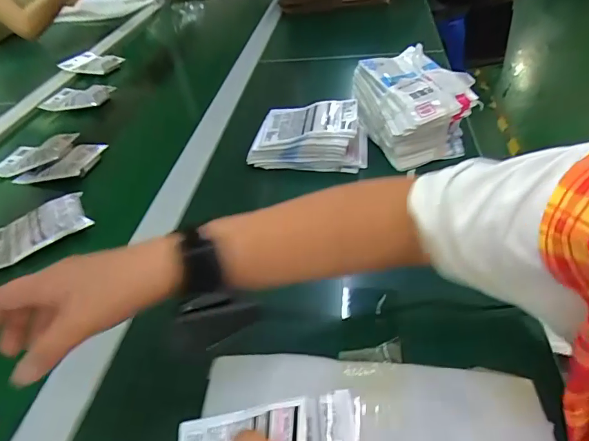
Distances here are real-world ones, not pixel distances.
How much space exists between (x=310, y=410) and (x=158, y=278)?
151 mm

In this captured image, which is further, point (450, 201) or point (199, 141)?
point (199, 141)

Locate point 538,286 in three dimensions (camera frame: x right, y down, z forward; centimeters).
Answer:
(16.1, 4.3, 27.8)

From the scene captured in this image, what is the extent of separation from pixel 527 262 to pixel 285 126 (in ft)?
1.432

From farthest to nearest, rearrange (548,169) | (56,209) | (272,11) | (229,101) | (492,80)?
(492,80)
(229,101)
(272,11)
(56,209)
(548,169)

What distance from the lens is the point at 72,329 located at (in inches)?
11.10

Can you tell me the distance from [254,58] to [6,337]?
1132 mm

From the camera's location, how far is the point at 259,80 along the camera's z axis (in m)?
0.982

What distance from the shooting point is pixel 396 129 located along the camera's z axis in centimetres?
55.0

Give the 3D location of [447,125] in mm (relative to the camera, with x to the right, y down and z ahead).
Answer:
(206, -128, 568)

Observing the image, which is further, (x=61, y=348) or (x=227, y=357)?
(x=227, y=357)

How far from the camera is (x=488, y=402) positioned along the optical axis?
0.340 meters

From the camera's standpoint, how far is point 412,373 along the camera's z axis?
14.07 inches

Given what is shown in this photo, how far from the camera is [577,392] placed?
279 mm

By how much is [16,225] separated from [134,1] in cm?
124.3

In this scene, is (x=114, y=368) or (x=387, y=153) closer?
(x=114, y=368)

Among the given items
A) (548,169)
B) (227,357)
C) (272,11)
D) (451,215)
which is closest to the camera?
(548,169)

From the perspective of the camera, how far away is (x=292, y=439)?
299mm

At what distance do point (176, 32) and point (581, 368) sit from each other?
1.807 m

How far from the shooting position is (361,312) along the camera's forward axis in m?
0.429

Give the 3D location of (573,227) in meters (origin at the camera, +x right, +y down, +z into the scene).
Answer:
(0.149, 0.004, 0.226)

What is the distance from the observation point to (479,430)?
0.330 metres

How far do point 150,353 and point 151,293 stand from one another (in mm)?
141
